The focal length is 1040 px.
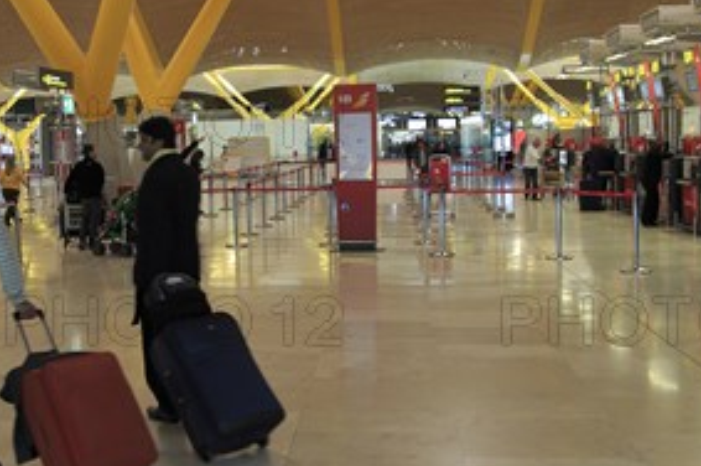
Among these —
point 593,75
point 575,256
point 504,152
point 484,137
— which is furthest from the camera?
point 484,137

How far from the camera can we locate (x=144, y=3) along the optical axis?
4951 cm

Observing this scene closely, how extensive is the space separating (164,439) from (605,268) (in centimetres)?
889

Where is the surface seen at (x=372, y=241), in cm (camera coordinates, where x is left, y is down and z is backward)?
(-31, 12, -1556)

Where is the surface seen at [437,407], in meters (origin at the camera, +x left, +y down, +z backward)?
(-0.52, 1.07, -6.53)

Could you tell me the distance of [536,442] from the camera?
230 inches

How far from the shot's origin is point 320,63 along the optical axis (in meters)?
66.2

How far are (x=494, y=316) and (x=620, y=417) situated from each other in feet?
11.8

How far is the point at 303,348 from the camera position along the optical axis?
8.42 metres

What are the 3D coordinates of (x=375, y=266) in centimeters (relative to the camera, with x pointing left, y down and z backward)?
(-31, 44, -1382)

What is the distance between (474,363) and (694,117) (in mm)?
13702

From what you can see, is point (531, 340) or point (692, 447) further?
point (531, 340)

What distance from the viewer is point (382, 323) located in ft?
31.3

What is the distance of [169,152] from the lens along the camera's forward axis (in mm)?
6042

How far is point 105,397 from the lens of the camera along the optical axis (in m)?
4.74

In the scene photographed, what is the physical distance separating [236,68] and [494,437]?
71.0 meters

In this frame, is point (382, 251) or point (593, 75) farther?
point (593, 75)

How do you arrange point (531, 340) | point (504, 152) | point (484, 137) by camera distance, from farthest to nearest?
point (484, 137), point (504, 152), point (531, 340)

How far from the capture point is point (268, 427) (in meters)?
5.41

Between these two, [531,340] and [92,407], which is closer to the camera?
[92,407]

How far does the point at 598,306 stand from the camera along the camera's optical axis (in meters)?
10.6

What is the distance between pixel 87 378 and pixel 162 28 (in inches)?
1967

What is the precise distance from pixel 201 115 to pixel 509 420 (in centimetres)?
7158
